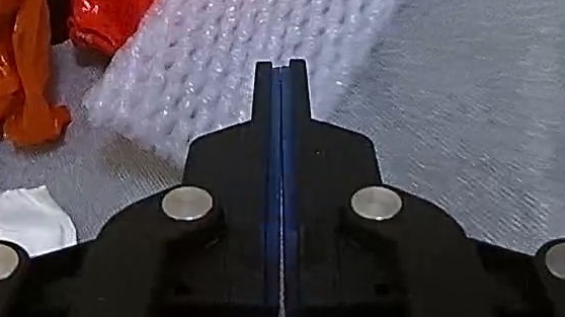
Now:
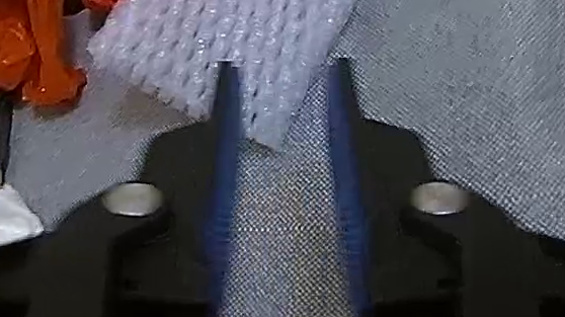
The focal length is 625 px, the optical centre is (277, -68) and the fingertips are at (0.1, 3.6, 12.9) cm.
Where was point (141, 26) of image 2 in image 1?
[142, 83]
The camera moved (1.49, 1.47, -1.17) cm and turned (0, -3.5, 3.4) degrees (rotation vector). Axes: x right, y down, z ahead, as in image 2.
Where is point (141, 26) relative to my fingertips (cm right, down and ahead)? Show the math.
Same point in image 1: (142, 83)
Lens distortion: small
With the camera's turn undone = (142, 83) rotated by (0, 3.5, -3.4) degrees = (191, 88)
Disparity in y = 88 - 26 = 62 px
Pixels from centre = 88 - (-68) = 156 px
Depth = (focal length * move down - pixels from centre * move ahead) / disparity = (625 * 1.47 - 156 * (-1.17)) / 62 = (918.75 - (-182.52)) / 62 = 1101.27 / 62 = 17.8 cm
Right of the camera = (x - centre x) * depth / focal length = (141 - 277) * 17.8 / 625 = -3.9 cm
Down from the camera = (y - centre y) * depth / focal length = (26 - (-68)) * 17.8 / 625 = 2.7 cm
Offset = (right, down, depth) - fingertips = (-3.9, 2.7, 17.8) - (0.1, 3.6, 12.9) = (-4.0, -0.9, 4.9) cm
Between the fingers? no
